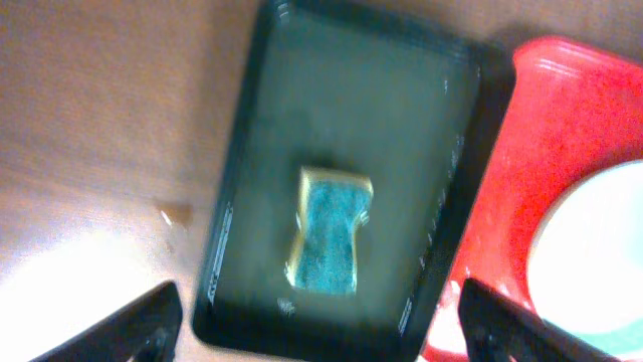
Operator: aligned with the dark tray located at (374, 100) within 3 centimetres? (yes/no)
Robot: No.
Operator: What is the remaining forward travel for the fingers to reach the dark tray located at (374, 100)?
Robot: The dark tray located at (374, 100) is 19.5 centimetres ahead.
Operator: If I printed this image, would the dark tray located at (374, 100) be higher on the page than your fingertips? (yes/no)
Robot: Yes.
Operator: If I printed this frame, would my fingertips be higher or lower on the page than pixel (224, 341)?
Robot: In the frame, the fingertips appear higher than pixel (224, 341).
